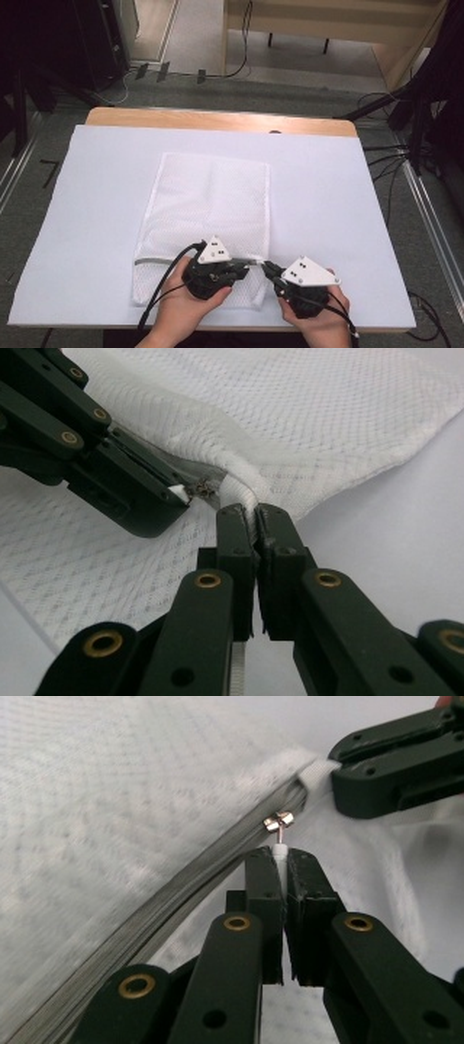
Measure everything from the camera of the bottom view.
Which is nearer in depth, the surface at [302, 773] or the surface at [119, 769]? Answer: the surface at [302, 773]
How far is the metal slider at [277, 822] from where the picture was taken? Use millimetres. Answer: 130 mm
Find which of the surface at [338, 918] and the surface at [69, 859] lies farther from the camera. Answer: the surface at [69, 859]
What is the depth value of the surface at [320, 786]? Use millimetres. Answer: 121 mm
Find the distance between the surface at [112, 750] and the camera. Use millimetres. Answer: 161 mm
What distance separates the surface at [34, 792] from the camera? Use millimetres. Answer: 142 mm
